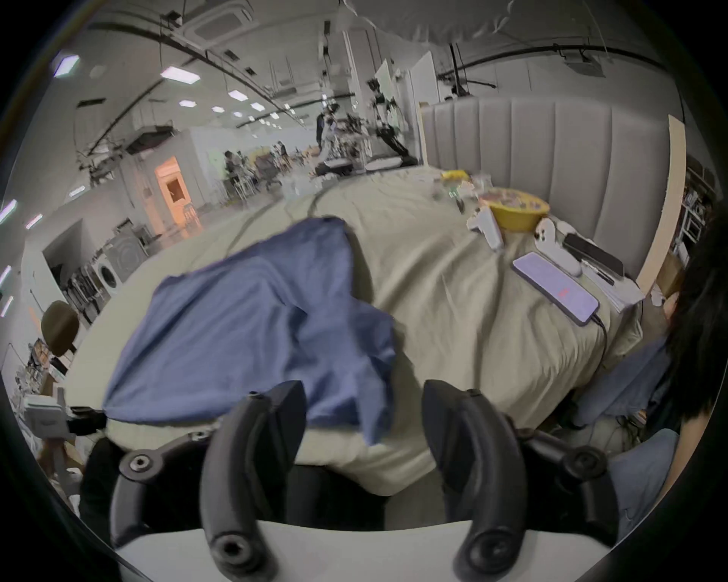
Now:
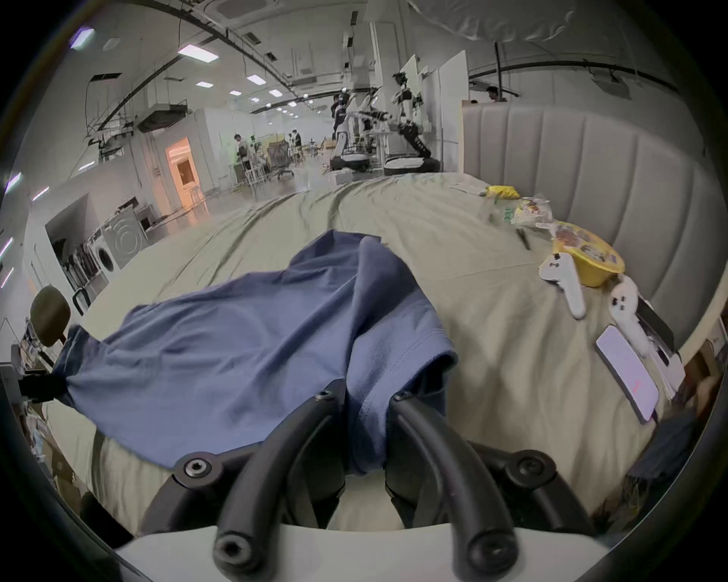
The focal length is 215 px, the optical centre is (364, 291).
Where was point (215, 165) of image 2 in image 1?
[204, 181]
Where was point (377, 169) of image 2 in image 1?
[360, 172]
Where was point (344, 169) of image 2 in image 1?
[329, 174]
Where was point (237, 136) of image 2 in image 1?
[227, 153]
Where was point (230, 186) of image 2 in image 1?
[221, 201]
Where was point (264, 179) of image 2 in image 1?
[253, 191]
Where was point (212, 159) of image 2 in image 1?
[201, 176]
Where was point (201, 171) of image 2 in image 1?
[192, 188]
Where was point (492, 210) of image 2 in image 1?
[437, 190]
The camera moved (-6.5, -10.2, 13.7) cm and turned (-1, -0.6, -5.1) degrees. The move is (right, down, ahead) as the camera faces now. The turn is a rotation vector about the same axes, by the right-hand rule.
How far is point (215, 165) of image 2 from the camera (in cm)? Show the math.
In image 1: (204, 181)
Lens distortion: too large to triangulate
Depth by eye ≈ 488.5 cm
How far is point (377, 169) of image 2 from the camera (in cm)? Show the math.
In image 1: (360, 172)
Lens distortion: too large to triangulate
Depth by eye ≈ 350.7 cm
